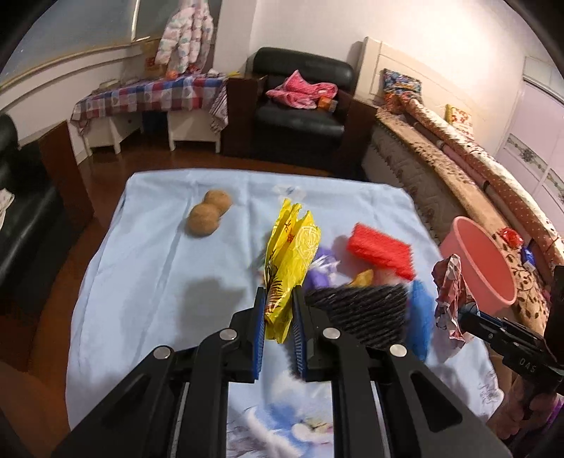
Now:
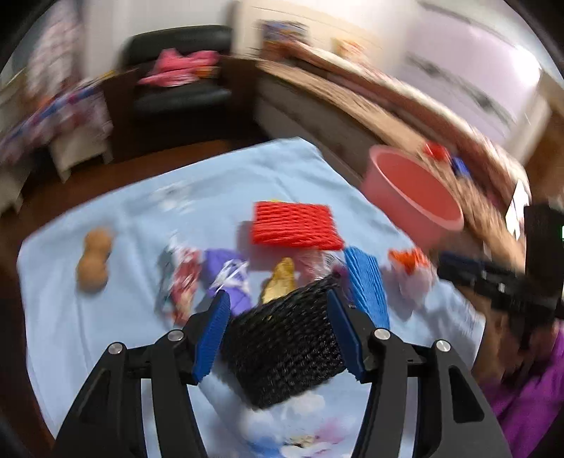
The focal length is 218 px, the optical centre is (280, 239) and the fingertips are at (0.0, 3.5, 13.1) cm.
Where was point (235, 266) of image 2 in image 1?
[328, 261]
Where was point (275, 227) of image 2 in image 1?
[367, 243]
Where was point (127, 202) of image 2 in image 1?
[250, 184]
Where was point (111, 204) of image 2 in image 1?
[235, 179]
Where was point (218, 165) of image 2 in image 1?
[332, 186]
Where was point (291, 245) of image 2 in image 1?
[375, 261]
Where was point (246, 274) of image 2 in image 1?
[335, 269]
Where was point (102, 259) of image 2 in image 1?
[219, 213]
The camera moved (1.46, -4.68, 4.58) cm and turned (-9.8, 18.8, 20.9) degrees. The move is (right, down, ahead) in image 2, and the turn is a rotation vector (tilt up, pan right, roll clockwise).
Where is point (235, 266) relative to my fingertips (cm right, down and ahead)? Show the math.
Same point in image 1: (328, 261)
Lens distortion: small
With the camera's turn undone = (328, 261) rotated by (9.8, -18.8, -20.9) degrees = (255, 219)
Shift in y = 219 − 266 = -47 px
Pixels from centre = 219 − 239 = -20 px
Depth = (focal length × move down − pixels from centre × move ahead) ÷ shift = (218 × (-4.68) − (-20) × 4.58) ÷ (-47) = (-1020.24 − (-91.6)) ÷ (-47) = -928.64 ÷ (-47) = 19.8 cm
Right of the camera ≈ -4.1 cm
Down from the camera ≈ 2.6 cm
From the fingertips = (right, down, depth) − fingertips = (-4.1, 2.6, 19.8) − (0.0, 3.5, 13.1) = (-4.1, -0.9, 6.7) cm
Is that point where the fingertips would close? no
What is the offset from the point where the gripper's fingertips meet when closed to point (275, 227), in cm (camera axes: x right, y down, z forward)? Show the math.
Same point in image 1: (367, 243)
Lens distortion: small
With the camera's turn undone = (367, 243) rotated by (9.8, -18.8, -20.9) degrees = (283, 190)
Shift in y = 190 − 227 = -37 px
Pixels from centre = 190 − 239 = -49 px
Depth = (focal length × move down − pixels from centre × move ahead) ÷ shift = (218 × (-4.68) − (-49) × 4.58) ÷ (-37) = (-1020.24 − (-224.42)) ÷ (-37) = -795.82 ÷ (-37) = 21.5 cm
Right of the camera = (x − centre x) × depth ÷ focal length = (275 − 280) × 21.5 ÷ 218 = -0.5 cm
Down from the camera = (y − centre y) × depth ÷ focal length = (227 − 239) × 21.5 ÷ 218 = -1.2 cm
From the fingertips = (right, down, depth) − fingertips = (-0.5, -1.2, 21.5) − (0.0, 3.5, 13.1) = (-0.5, -4.7, 8.4) cm
Is that point where the fingertips would close? no
